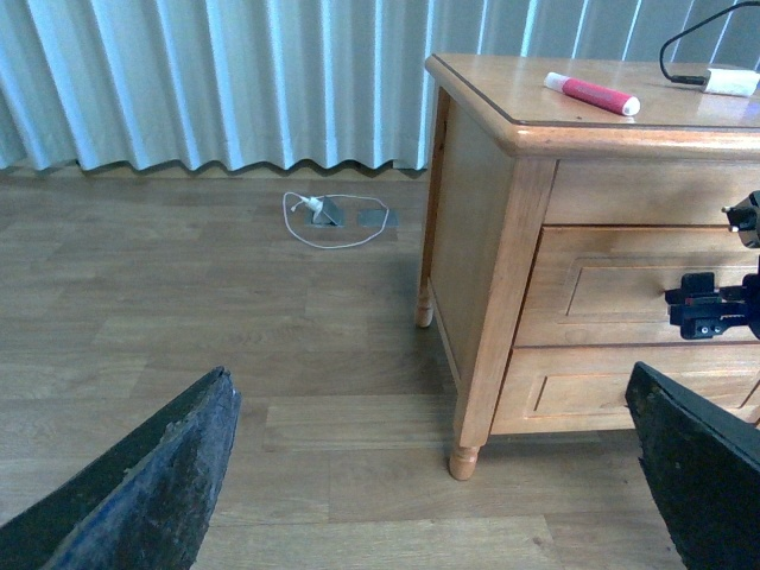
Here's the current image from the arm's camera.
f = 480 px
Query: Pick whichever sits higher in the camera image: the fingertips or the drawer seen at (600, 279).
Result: the drawer seen at (600, 279)
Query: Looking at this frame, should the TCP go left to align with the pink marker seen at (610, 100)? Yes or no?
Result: no
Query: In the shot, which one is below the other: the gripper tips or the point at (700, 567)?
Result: the point at (700, 567)
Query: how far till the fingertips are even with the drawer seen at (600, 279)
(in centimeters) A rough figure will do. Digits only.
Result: 34
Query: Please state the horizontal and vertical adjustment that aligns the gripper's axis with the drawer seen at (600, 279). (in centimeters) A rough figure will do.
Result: right 21 and down 16
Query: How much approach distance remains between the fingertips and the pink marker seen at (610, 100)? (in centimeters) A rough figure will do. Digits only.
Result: 36
